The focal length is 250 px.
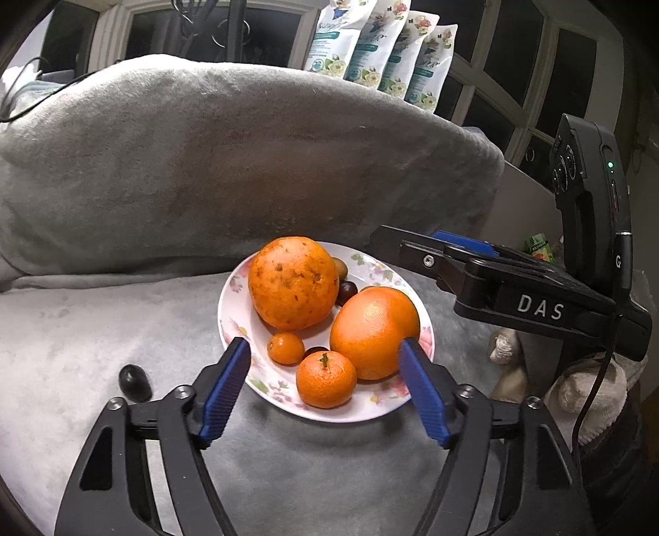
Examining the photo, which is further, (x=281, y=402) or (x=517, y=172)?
(x=517, y=172)

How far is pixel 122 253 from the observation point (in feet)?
0.597

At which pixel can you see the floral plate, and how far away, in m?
(237, 285), 0.198 m

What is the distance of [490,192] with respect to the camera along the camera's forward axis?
31.4 cm

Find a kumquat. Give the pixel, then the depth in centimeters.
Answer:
[285,349], 17.2 centimeters

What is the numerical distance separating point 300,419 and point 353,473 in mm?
54

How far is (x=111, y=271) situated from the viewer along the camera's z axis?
194 millimetres

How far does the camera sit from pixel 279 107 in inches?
6.41

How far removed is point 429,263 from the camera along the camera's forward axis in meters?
0.109

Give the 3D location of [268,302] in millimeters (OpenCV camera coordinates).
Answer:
(-39, 20, 172)

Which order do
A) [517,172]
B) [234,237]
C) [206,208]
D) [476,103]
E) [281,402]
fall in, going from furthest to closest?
[476,103], [517,172], [234,237], [206,208], [281,402]

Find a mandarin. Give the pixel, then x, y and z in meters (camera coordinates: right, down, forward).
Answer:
(326, 378), at (0.001, 0.058, 0.133)

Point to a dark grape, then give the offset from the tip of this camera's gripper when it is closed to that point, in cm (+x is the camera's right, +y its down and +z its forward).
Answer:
[135,382], offset (-12.6, 3.8, -0.8)

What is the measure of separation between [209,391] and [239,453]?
0.093m

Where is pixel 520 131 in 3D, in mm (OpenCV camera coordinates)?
(1383, -1005, 1172)

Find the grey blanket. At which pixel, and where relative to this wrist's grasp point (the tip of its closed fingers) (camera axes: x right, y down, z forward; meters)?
(124, 322), offset (-0.173, 0.007, 0.035)

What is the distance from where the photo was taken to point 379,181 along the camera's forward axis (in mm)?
250

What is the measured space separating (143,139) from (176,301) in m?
0.140

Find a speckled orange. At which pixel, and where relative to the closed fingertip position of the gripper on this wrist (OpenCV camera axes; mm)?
(291, 283), offset (-22, -28, 41)

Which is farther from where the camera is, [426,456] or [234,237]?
[234,237]

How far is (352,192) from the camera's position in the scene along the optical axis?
0.247 m

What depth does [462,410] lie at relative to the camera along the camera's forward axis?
0.213 ft
